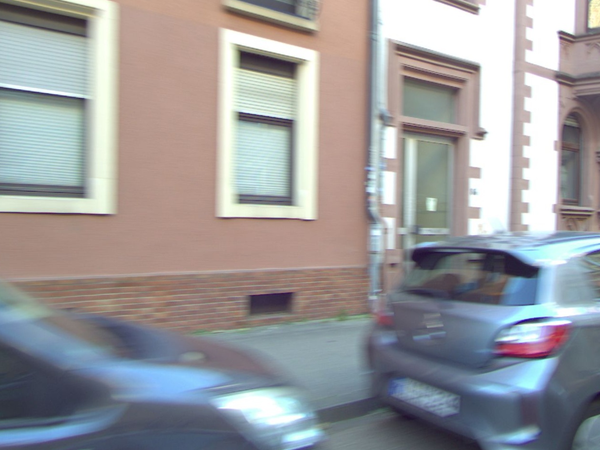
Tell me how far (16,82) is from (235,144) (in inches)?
101

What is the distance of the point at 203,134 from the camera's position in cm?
577

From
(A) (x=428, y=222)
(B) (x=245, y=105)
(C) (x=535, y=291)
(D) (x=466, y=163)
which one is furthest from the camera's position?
(A) (x=428, y=222)

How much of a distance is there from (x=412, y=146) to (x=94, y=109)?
5915 mm

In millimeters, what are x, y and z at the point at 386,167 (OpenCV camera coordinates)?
(1336, -859, 7318)

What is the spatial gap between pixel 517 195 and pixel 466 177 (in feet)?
4.22

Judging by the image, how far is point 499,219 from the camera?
8.77 meters

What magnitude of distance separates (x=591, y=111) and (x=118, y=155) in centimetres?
957

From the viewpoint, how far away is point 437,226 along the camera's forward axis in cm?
818

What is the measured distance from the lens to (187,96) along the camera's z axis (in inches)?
225

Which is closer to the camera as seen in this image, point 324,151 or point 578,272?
point 578,272

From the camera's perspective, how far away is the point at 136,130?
5388 mm

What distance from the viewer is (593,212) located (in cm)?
1015

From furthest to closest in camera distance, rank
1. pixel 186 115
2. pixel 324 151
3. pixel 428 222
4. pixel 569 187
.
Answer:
1. pixel 569 187
2. pixel 428 222
3. pixel 324 151
4. pixel 186 115

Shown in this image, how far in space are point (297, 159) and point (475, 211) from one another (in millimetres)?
3755

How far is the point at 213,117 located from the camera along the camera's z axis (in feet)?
19.1

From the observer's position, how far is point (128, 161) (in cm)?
531

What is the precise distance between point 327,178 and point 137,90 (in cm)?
274

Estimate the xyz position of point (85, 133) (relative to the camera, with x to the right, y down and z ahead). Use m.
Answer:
(-2.35, -0.97, 5.17)

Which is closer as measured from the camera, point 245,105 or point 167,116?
point 167,116

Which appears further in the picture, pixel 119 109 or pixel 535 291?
pixel 119 109

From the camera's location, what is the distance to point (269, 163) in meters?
6.64

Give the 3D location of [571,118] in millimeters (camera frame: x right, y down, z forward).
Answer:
(5795, -2199, 10029)
